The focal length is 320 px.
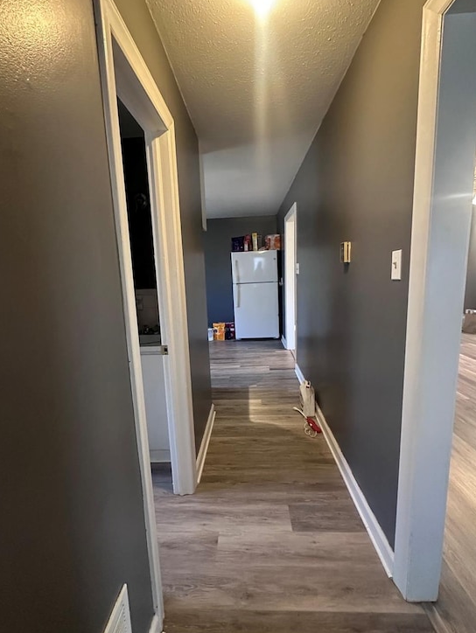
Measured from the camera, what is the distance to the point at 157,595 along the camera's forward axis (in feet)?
3.75

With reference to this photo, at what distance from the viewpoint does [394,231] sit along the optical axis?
1.29m

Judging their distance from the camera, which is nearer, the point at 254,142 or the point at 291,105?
the point at 291,105

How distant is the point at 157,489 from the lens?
6.49 ft

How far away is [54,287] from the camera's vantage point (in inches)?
24.8

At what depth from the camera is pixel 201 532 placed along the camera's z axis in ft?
5.32

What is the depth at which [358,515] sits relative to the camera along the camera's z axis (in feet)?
5.56

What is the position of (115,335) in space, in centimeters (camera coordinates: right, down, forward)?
(-35, 5, 90)

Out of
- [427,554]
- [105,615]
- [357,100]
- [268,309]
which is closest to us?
[105,615]

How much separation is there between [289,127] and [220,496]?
2.63 metres

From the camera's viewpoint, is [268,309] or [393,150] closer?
[393,150]

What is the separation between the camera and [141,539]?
3.39 ft

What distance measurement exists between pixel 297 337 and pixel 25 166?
380cm

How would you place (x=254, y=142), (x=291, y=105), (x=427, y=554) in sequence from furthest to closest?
(x=254, y=142), (x=291, y=105), (x=427, y=554)

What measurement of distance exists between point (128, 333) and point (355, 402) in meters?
1.37

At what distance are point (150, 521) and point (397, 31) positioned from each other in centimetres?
201

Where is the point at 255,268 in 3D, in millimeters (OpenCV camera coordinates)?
(304, -852, 5729)

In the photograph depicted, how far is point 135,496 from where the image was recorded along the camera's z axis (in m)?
1.00

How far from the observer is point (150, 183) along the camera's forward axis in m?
1.64

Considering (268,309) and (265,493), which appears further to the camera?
(268,309)

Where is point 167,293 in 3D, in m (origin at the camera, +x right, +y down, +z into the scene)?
(-0.38, -0.12, 1.73)

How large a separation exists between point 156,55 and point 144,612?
2.18 m

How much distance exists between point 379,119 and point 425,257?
29.3 inches
